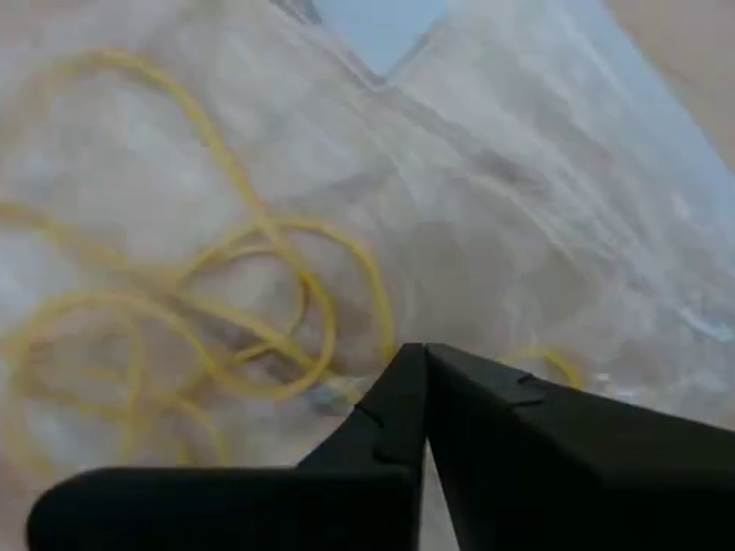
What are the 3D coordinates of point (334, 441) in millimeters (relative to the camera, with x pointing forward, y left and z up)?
(65, 4, -22)

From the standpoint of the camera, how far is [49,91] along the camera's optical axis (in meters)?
0.113

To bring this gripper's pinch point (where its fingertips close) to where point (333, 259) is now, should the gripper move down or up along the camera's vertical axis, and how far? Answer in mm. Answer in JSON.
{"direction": "up", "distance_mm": 23}

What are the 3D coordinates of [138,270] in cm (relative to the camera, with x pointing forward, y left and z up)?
(11.1, 5.1, 0.1)

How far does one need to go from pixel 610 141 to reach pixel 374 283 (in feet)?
0.201

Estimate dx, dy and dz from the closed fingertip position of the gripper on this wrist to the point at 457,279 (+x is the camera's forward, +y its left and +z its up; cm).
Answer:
(0.0, -0.7, 1.8)

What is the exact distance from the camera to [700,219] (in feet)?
0.355

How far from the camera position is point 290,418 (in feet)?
0.357

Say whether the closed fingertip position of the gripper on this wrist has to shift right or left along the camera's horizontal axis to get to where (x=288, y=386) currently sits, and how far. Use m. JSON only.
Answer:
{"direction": "left", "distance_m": 0.029}

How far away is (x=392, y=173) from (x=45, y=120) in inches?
3.13

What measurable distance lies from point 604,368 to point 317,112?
85 millimetres

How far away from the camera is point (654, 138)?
0.109m

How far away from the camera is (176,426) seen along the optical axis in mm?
109

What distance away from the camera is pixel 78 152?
0.112m

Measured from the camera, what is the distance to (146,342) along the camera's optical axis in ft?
0.361

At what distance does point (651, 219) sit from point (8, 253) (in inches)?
5.65

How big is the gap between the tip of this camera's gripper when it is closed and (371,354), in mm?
12

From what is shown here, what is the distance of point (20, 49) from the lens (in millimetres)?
113

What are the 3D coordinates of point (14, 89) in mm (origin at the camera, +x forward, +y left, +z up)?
(113, 80, 42)

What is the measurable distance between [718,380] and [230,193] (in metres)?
0.115

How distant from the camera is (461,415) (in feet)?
0.241

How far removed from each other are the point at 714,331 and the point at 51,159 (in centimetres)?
15.2
